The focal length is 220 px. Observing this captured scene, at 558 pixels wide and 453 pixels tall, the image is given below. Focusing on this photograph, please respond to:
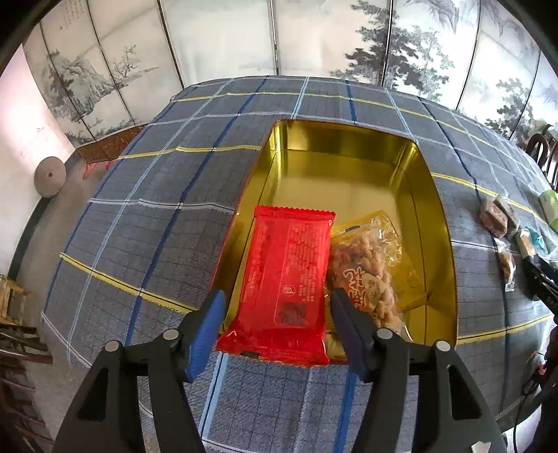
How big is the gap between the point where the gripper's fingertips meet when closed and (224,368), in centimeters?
8.3

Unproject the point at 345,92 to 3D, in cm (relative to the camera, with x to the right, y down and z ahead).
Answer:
(15.1, -32.2, 38.4)

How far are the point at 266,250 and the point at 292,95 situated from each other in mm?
390

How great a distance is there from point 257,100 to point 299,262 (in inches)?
15.18

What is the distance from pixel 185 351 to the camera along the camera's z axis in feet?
0.209

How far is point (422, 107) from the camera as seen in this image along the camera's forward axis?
36.1cm

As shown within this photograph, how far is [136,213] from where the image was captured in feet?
0.774

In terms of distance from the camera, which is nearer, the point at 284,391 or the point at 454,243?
the point at 284,391

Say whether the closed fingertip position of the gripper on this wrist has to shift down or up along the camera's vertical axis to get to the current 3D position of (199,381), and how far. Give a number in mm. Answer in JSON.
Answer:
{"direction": "down", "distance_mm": 82}

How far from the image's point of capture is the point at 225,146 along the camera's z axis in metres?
0.289

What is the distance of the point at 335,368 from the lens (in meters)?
0.141

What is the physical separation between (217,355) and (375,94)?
56.1 centimetres

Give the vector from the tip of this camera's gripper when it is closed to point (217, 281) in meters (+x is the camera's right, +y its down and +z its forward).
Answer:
(-0.040, -0.005, 0.006)

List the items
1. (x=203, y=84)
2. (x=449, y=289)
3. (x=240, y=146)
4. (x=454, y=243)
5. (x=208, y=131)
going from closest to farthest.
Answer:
(x=449, y=289) < (x=454, y=243) < (x=240, y=146) < (x=208, y=131) < (x=203, y=84)

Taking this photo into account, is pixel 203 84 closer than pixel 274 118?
No

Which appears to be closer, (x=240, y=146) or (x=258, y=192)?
(x=258, y=192)

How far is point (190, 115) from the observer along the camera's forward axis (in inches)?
14.36

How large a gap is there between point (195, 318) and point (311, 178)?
20.5 cm

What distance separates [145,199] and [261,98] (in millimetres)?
305

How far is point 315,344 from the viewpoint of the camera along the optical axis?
4.01 inches

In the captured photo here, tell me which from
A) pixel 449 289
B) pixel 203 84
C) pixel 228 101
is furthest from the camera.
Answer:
pixel 203 84

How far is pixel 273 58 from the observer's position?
29.05 inches

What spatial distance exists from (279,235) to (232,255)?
1.86 inches

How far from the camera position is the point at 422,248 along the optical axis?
0.604 ft

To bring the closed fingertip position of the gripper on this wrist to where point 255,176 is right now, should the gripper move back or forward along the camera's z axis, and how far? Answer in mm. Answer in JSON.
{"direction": "forward", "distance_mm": 59}

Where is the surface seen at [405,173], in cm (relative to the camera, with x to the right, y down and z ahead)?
(16.5, -8.2, 23.4)

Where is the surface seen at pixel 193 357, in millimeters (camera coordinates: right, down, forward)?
(-30, 43, 63)
